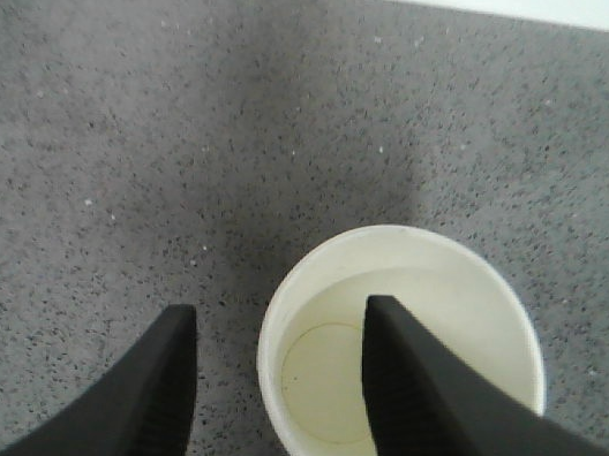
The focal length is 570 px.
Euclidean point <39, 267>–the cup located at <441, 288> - 21.4 cm
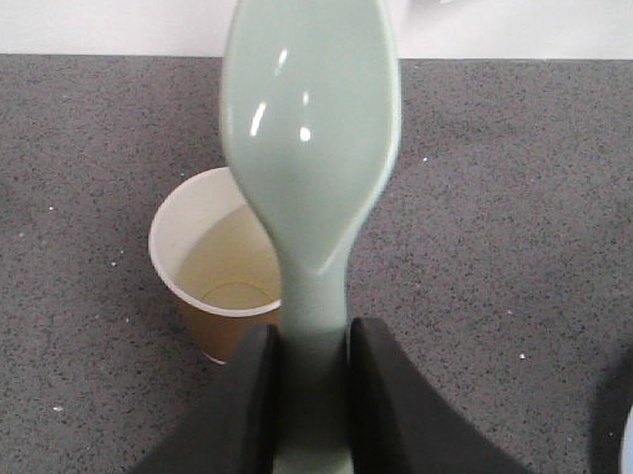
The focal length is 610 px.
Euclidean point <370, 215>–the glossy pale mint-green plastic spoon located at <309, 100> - 36.2 cm
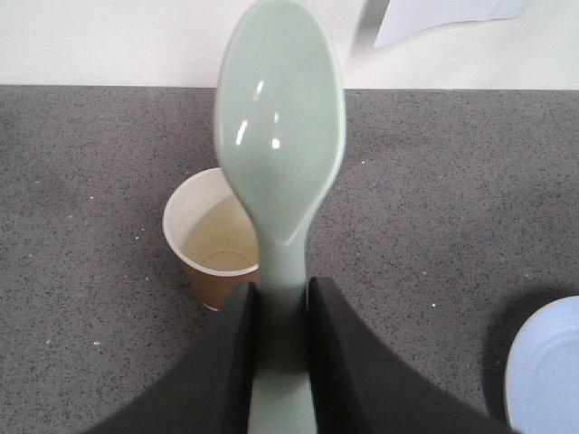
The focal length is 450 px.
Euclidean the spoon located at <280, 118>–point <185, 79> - 44.4 cm
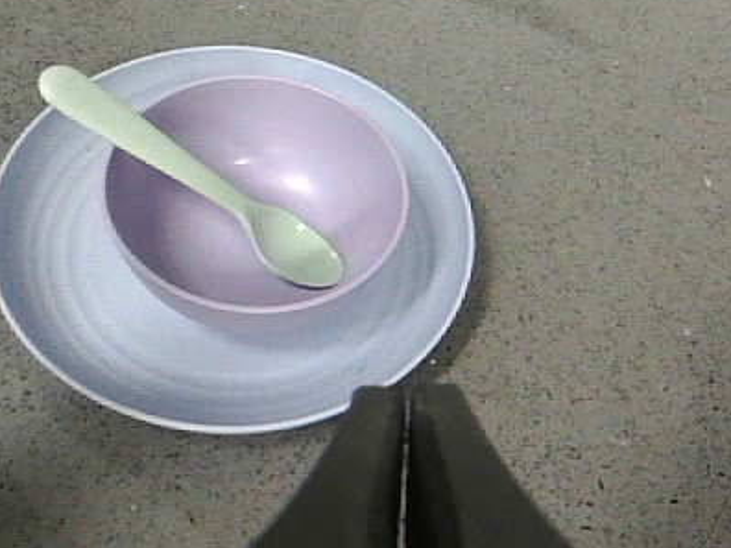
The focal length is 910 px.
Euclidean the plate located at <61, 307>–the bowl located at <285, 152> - 13.0 cm
